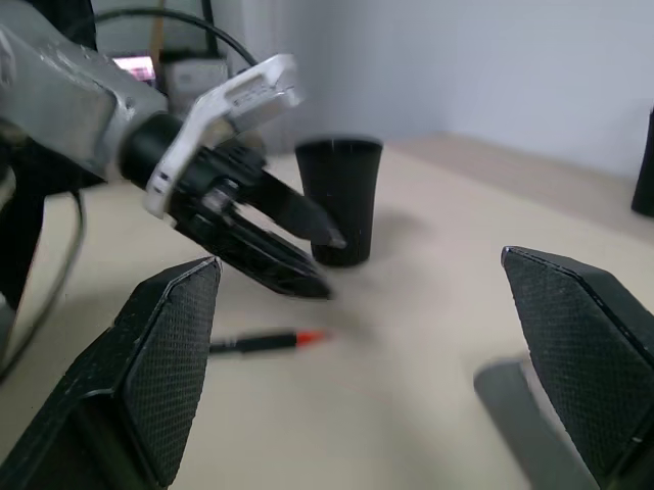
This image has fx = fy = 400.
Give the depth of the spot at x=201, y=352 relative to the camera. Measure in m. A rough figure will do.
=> 0.09m
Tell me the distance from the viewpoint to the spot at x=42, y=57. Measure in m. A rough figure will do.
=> 0.21m
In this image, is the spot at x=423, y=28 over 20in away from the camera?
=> yes
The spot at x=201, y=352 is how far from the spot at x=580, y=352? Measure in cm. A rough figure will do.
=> 7cm
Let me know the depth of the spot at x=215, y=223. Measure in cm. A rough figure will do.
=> 22cm
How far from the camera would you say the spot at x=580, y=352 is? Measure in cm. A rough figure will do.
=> 7cm
